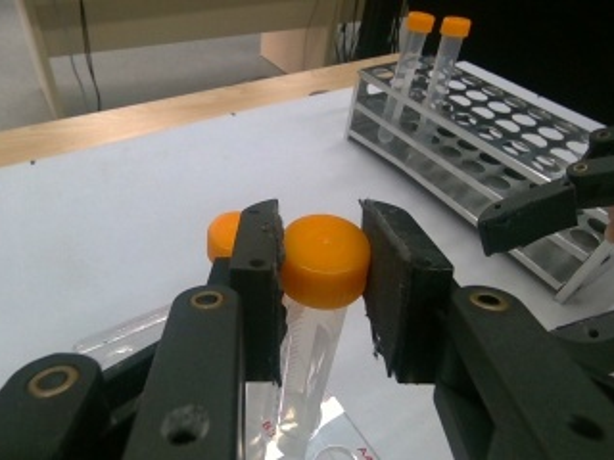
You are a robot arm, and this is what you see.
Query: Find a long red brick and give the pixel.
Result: I don't see a long red brick.
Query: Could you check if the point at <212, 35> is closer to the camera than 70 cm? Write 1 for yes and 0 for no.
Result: 0
